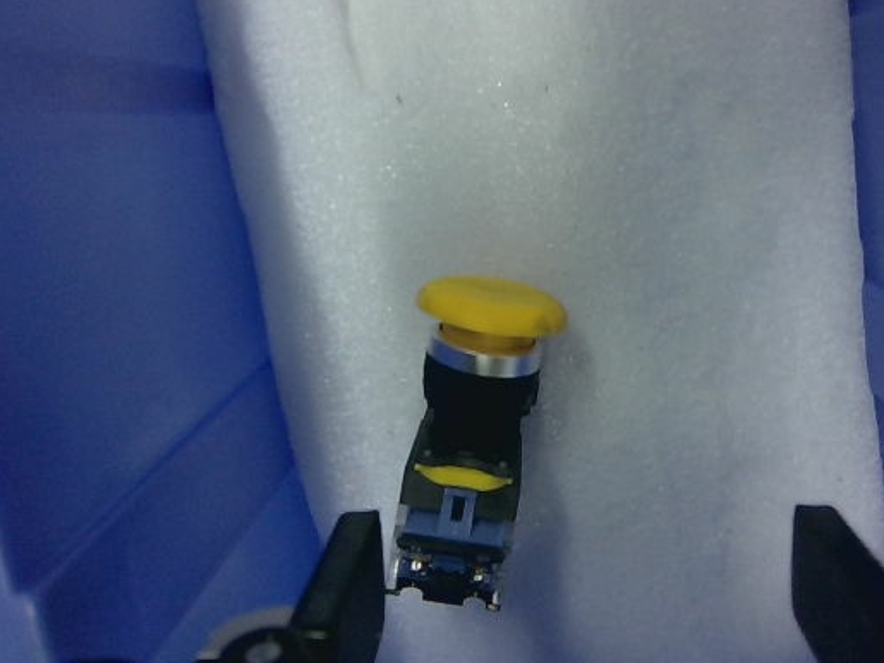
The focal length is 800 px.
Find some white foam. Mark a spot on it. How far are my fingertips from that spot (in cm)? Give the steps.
Where the fingertips would meet: at (583, 539), depth ≈ 16.0 cm
White foam: at (656, 98), depth ≈ 21.4 cm
Forward = object depth − fingertip depth = 21.4 − 16.0 = 5.4 cm
Right of the fingertips ≈ 2.4 cm
Down from the fingertips ≈ -9.9 cm
Distance = √(forward² + right² + down²) = √(5.4² + 2.4² + (-9.9)²) = 11.5 cm
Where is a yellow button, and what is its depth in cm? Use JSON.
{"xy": [472, 431], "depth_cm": 19.9}
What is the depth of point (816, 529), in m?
0.137
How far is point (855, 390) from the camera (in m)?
0.227
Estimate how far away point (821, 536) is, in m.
0.135
